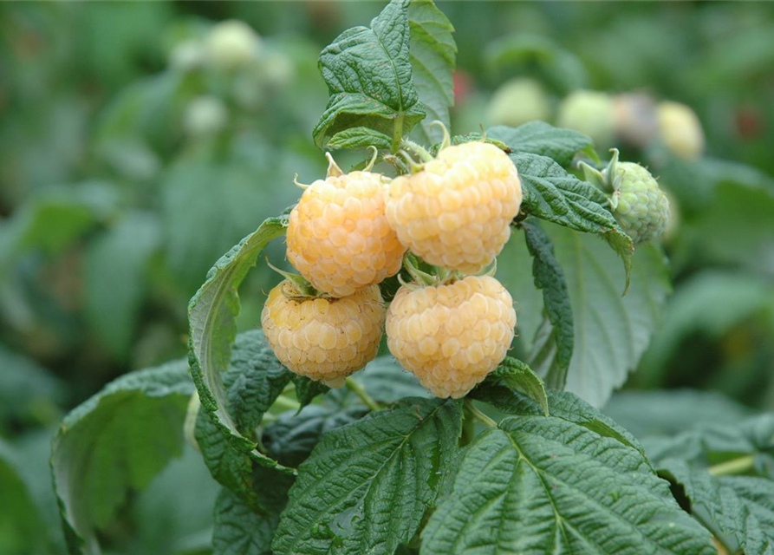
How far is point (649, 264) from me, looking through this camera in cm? roughly 30.5 cm
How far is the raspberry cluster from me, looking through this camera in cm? roughly 23.8 cm
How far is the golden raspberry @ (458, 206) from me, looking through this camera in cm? roughly 22.9 cm
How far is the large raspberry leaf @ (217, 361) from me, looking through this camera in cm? roughly 25.8 cm
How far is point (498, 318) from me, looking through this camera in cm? roughly 24.2 cm
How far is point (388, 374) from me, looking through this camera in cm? roughly 31.5 cm
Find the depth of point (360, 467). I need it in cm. roughly 25.1 cm
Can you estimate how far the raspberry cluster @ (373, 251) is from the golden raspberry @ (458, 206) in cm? roughly 1.8 cm
